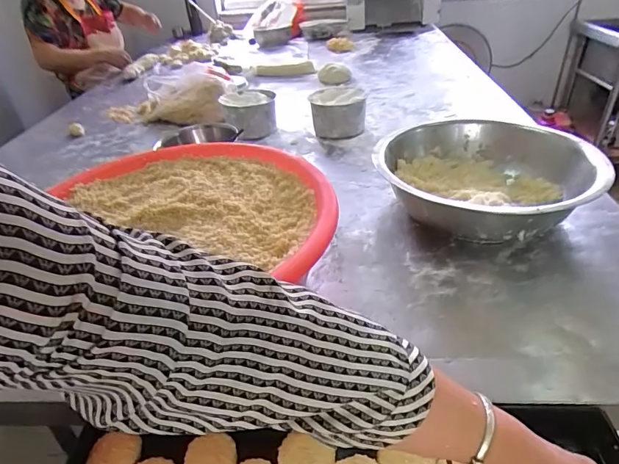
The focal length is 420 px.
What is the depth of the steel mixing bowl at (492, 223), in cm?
73.8
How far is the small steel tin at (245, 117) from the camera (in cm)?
114.4
